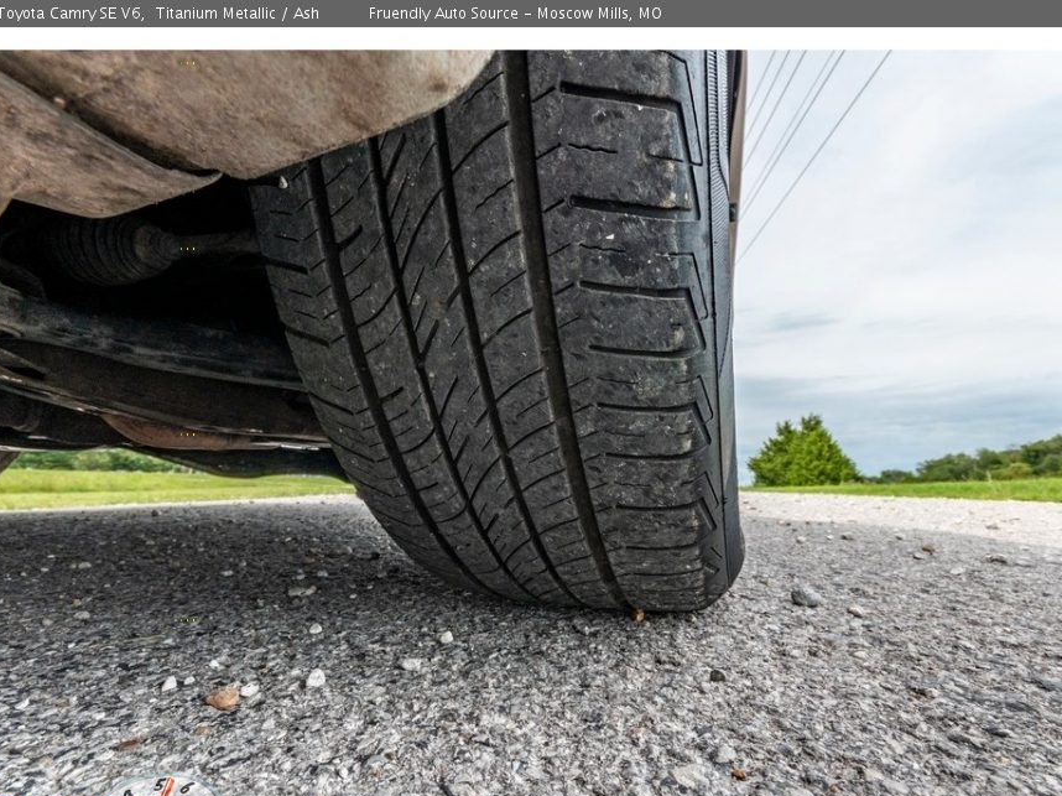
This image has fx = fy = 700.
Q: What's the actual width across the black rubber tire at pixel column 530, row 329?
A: 0.228 m, roughly.
